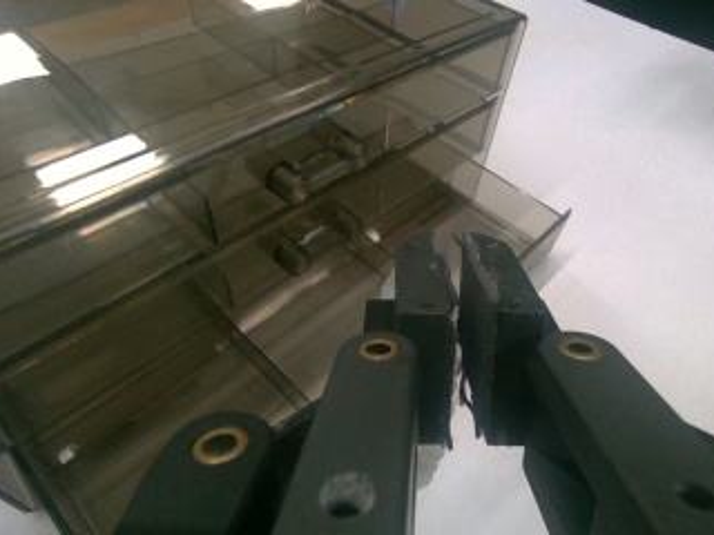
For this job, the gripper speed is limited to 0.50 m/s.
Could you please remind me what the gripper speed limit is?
0.50 m/s
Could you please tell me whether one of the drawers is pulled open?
Yes, one is open.
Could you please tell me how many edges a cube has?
A cube has twelve edges.
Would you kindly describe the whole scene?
A smoky, see-through drawer organizer sits on a white surface, with a lower drawer pulled out. A dark two-fingered gripper reaches in from the bottom of the view, and bright light reflects off the top of the organizer.
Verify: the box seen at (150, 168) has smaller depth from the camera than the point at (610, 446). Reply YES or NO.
NO
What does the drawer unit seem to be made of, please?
Tinted, see-through plastic
